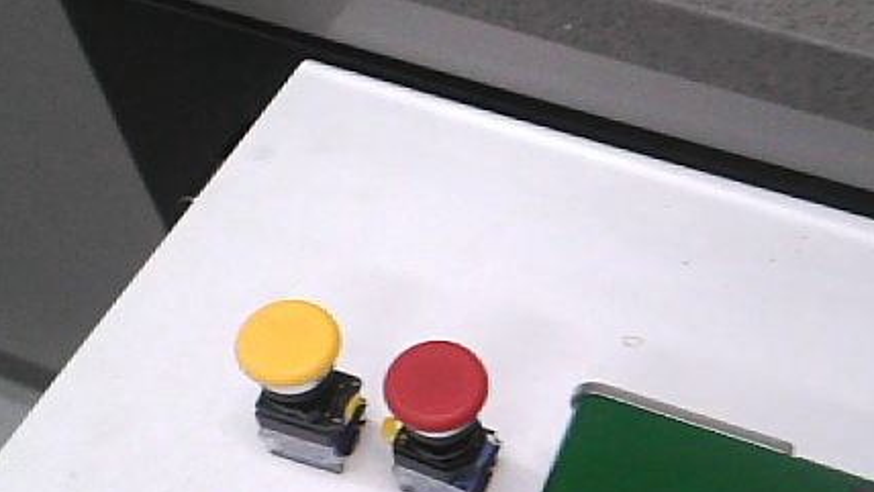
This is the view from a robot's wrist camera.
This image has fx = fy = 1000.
required jaw opening for the red button at column 438, row 384 (centimetres) = 4
depth to the yellow button at column 288, row 343 (centimetres) = 37
the yellow button at column 288, row 343 width (centimetres) = 4
